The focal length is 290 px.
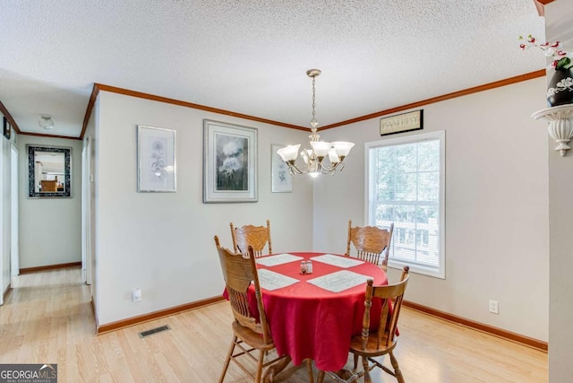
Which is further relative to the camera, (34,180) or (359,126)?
(34,180)

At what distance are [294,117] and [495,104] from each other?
7.52 feet

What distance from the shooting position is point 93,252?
321 cm

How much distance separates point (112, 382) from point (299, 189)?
3.19 meters

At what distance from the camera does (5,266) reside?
3.76 meters

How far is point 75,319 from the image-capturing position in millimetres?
3059

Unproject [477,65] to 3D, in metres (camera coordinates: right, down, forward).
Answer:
(1.59, -1.04, 2.38)

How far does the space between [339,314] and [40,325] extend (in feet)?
10.4

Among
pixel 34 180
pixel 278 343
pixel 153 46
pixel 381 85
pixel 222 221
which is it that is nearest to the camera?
pixel 278 343

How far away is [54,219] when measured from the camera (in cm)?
512

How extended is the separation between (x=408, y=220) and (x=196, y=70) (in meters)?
2.84

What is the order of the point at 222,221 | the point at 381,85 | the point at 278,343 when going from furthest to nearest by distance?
the point at 222,221
the point at 381,85
the point at 278,343

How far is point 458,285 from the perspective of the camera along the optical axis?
117 inches

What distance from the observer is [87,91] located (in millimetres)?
2914

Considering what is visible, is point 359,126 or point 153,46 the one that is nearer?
point 153,46

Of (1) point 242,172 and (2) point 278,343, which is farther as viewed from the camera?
(1) point 242,172

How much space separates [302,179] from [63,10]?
3413 millimetres

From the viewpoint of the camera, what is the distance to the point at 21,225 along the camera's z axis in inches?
191

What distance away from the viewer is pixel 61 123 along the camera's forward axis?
4.22 metres

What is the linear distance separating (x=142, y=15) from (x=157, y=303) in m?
2.73

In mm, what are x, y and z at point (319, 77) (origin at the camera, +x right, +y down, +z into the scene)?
(298, -1037, 2605)

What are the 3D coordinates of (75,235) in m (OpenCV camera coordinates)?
(-3.93, 0.82, 5.33)

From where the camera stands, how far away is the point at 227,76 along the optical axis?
2.59 meters
